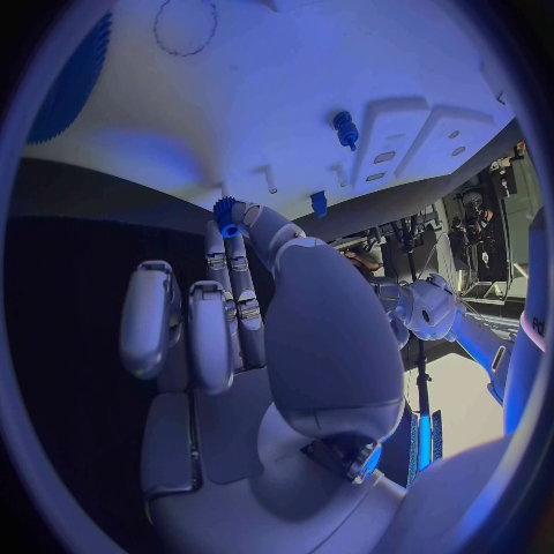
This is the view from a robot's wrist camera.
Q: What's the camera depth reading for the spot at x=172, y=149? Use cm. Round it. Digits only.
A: 7
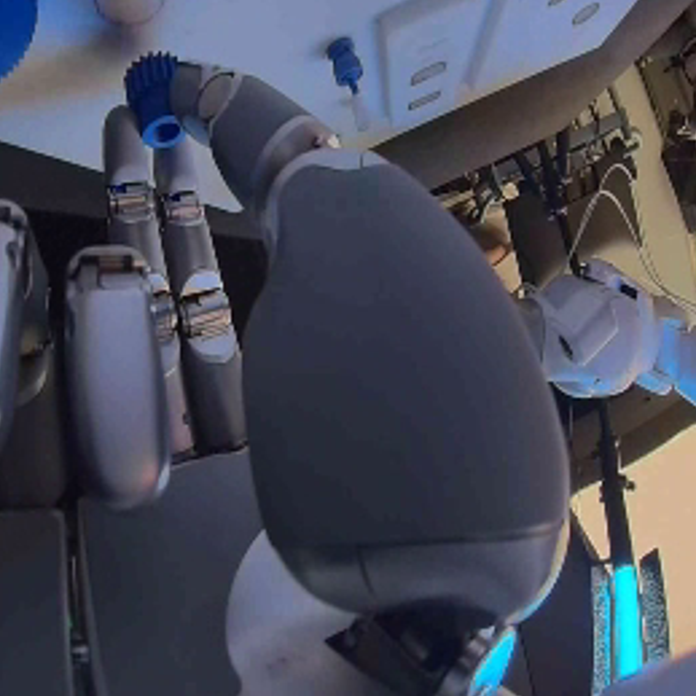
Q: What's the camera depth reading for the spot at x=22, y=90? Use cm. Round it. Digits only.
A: 8
